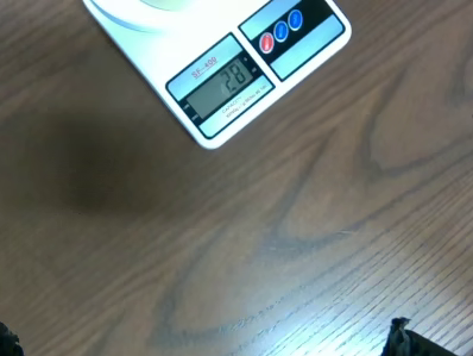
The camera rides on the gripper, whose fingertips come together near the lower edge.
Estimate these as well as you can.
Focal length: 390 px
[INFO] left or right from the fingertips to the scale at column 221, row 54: right
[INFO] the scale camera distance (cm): 30
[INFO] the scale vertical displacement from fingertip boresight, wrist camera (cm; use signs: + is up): 5
